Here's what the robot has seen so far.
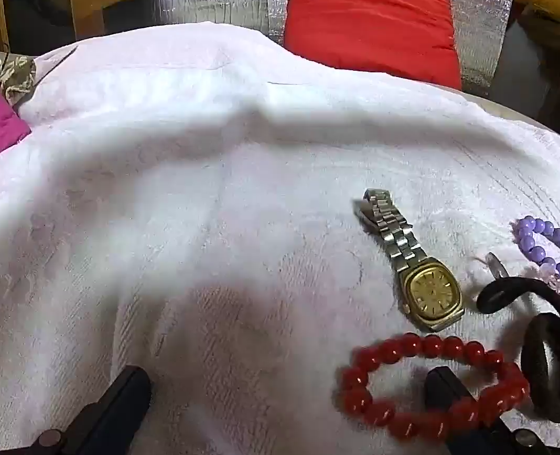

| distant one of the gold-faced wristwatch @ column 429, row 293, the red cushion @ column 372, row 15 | red cushion |
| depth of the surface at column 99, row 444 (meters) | 0.06 |
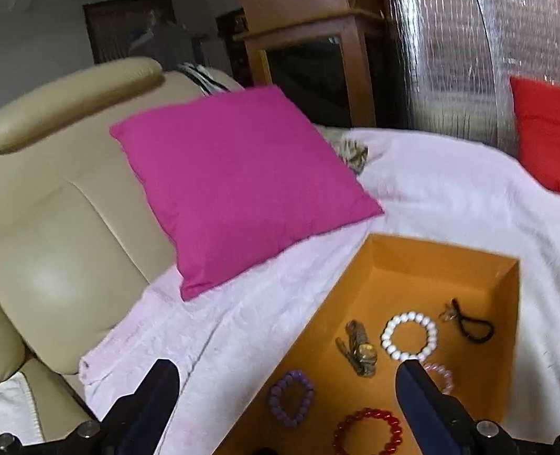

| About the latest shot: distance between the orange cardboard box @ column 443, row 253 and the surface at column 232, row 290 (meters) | 0.30 |
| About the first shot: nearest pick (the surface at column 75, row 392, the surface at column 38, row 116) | surface at column 75, row 392 |
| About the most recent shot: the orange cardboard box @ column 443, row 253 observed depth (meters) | 0.36 |
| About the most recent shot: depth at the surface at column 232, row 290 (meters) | 0.47 |
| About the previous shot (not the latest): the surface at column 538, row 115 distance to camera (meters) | 0.78 |
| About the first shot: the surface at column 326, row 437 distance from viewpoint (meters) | 0.08 |
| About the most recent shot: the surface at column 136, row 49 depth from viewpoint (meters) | 3.69 |
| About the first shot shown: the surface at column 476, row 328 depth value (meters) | 0.11 |
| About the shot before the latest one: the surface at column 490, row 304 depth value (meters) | 0.11 |
